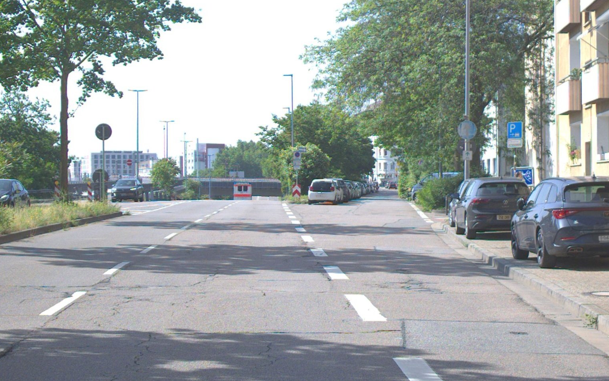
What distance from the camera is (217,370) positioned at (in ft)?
34.7

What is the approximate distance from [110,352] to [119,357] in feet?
0.83

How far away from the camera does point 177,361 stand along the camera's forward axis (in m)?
11.1

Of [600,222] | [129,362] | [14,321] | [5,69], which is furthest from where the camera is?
[5,69]

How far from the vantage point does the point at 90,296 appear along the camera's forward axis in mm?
16731

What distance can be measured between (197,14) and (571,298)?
2979cm

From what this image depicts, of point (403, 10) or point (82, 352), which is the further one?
point (403, 10)

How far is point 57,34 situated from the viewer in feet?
133

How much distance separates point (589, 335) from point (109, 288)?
22.7ft

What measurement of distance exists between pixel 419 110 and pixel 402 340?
60497mm

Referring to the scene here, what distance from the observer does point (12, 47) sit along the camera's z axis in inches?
1621

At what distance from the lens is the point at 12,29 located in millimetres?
40863

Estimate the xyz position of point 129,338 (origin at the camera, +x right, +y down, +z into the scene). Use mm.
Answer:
(-1607, 1350, 12528)

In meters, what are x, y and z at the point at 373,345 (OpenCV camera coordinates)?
(0.63, 1.39, 12.32)

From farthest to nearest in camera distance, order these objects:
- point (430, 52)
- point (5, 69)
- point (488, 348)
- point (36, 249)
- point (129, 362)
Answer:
1. point (430, 52)
2. point (5, 69)
3. point (36, 249)
4. point (488, 348)
5. point (129, 362)

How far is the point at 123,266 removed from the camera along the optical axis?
2179cm

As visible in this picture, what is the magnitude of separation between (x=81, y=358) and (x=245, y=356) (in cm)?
137

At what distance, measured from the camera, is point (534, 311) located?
15849 millimetres

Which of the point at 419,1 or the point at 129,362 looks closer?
the point at 129,362

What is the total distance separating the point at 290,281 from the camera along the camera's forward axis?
1973 centimetres

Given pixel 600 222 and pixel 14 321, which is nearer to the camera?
pixel 14 321

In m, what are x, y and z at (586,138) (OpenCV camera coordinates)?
(9.54, -1.75, 46.05)

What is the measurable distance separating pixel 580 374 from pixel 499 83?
47781 mm
